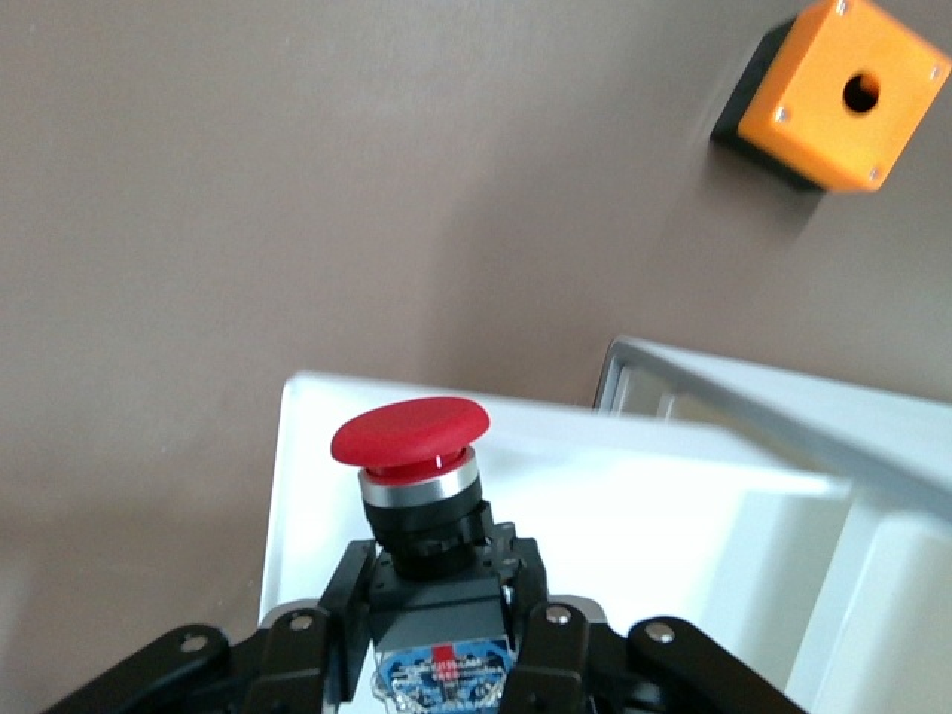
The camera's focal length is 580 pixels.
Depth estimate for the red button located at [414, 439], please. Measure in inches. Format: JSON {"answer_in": 5.4}
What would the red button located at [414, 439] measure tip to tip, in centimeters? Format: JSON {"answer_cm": 3.8}
